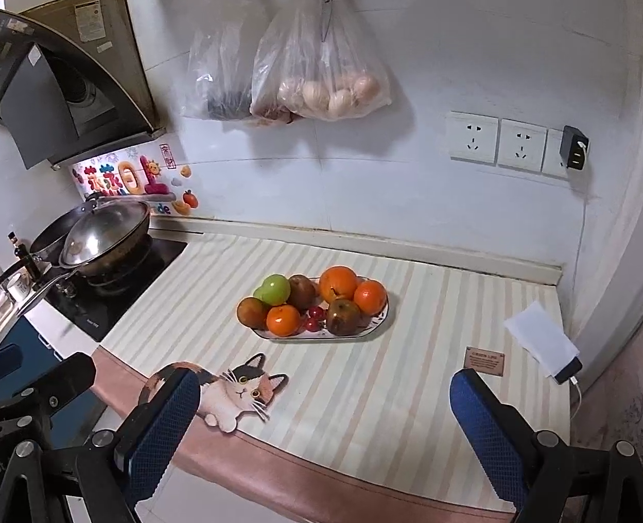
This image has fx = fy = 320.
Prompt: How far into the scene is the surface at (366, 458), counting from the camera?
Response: About 39.0 centimetres

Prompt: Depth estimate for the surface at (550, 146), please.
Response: About 42.5 centimetres

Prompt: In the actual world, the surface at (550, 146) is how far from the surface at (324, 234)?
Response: About 54.0 centimetres

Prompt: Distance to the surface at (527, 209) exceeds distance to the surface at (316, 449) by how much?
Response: About 11.1 centimetres

